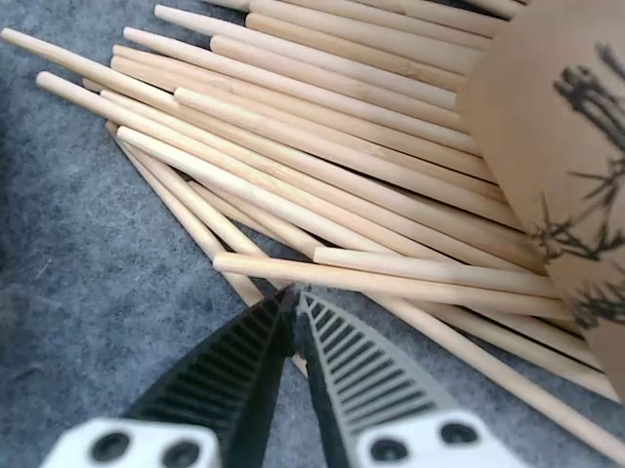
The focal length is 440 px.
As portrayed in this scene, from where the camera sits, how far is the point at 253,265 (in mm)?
120

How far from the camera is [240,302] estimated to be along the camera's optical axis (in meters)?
0.137

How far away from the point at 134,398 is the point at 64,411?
0.022 meters

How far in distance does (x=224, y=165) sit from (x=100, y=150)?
4.6cm

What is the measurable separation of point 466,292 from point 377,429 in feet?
0.192

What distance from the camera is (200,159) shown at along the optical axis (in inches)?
5.06

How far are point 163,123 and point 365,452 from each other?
0.107m

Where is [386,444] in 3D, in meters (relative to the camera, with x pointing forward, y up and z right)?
(0.069, -0.032, 0.012)

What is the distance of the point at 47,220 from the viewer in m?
0.142

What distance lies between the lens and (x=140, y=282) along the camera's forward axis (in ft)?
0.454

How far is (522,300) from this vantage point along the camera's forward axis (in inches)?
4.68

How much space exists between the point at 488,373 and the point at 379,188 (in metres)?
0.060

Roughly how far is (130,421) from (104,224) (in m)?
0.084

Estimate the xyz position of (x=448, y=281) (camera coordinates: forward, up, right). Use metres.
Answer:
(0.120, -0.013, 0.037)

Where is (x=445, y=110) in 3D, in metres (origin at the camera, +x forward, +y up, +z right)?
(0.128, 0.036, 0.039)

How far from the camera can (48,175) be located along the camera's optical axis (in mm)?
143

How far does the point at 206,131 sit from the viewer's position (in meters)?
0.132

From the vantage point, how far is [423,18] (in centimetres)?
13.6
